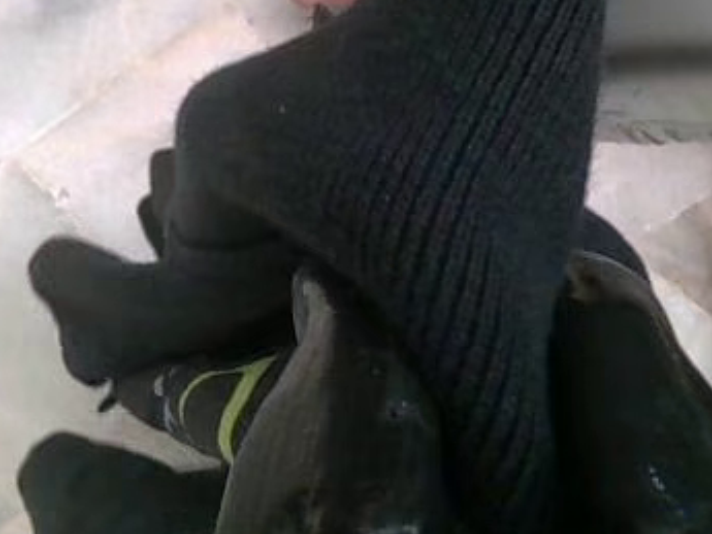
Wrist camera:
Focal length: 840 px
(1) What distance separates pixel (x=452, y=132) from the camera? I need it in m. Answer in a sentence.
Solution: From where the picture was taken, pixel (x=452, y=132) is about 0.068 m away.
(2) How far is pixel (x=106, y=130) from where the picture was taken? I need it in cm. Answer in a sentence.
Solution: From where the picture was taken, pixel (x=106, y=130) is about 83.0 cm away.
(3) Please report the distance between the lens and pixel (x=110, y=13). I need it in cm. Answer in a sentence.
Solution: In camera coordinates, pixel (x=110, y=13) has a depth of 84.9 cm.
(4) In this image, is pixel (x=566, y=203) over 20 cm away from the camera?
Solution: nope
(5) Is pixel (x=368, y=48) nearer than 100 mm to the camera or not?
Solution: yep
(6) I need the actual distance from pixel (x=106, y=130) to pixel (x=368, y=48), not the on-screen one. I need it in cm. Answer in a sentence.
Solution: The 3D distance between pixel (x=106, y=130) and pixel (x=368, y=48) comes to 80.2 cm.
